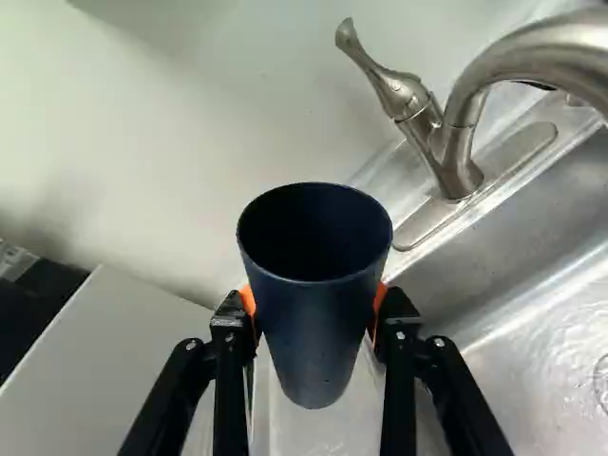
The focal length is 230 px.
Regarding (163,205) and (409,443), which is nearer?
(409,443)

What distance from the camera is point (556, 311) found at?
0.34 metres

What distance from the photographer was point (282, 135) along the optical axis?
0.36 metres

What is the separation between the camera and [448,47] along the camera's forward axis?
0.32 meters

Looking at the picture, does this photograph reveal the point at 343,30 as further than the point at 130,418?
No

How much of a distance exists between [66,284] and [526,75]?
0.55 m

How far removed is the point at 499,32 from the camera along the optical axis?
319 mm

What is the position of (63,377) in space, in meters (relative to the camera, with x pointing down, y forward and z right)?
(0.160, 0.247, -0.284)

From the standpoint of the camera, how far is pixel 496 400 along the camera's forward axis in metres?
0.34

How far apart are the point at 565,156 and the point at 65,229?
2.490 ft

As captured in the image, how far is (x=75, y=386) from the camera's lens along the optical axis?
0.25m

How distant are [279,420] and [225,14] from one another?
56.3 cm

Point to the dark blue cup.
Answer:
[318,328]

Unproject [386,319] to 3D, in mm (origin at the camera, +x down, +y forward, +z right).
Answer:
(47, 129, 42)

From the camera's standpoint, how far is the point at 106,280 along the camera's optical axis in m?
0.35

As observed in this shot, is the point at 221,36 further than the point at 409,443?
Yes

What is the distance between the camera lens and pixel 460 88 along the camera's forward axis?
6.94 inches

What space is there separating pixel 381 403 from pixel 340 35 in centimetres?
36.6
